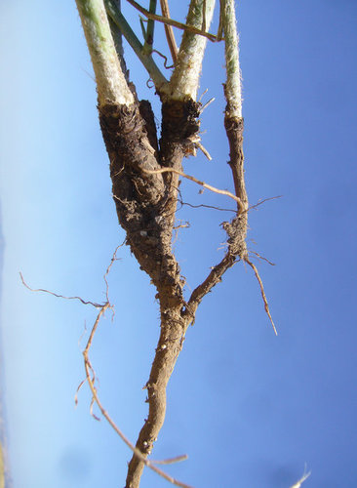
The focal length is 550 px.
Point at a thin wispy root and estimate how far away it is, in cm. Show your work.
Position in the image: (198, 183)
Edge pixels: (141, 168), (242, 203)
Apparent size = √((242 - 141)² + (203 - 168)²) = 107 px
Real size ≈ 3.5 cm
Distance from the camera = focal length · real size / apparent size = 550 · 3.5 / 107 = 18.0 cm
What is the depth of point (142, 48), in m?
0.232
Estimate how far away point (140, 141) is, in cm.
22.4
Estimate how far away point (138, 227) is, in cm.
24.1
